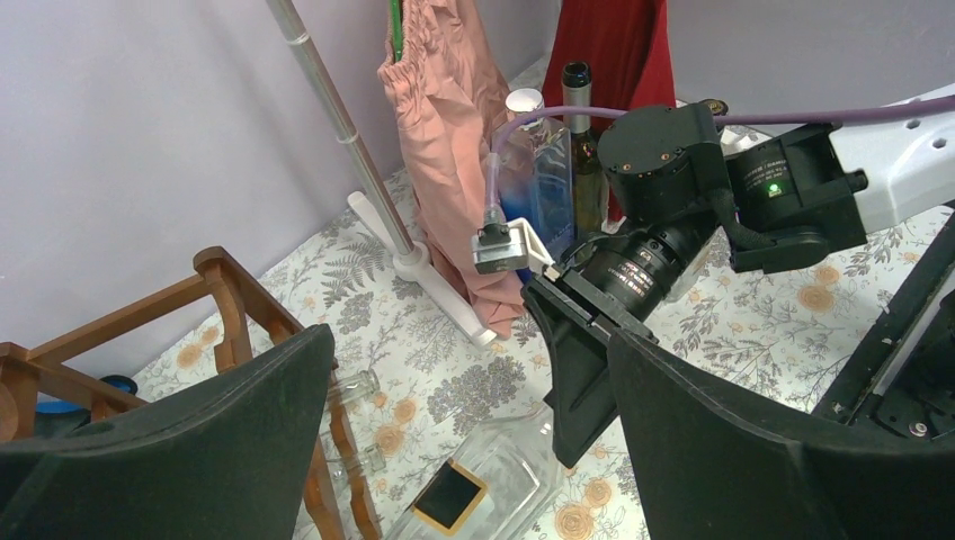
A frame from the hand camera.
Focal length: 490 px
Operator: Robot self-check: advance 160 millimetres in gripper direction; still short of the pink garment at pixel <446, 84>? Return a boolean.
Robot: true
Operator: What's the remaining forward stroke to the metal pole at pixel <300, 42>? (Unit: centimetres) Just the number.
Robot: 35.8
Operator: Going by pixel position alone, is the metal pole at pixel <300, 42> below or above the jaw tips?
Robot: above
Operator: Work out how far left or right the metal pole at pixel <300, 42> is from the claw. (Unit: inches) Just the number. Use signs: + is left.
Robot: 6.3
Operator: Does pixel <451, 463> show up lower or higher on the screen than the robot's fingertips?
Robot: lower
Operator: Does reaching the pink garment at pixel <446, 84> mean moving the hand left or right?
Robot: left
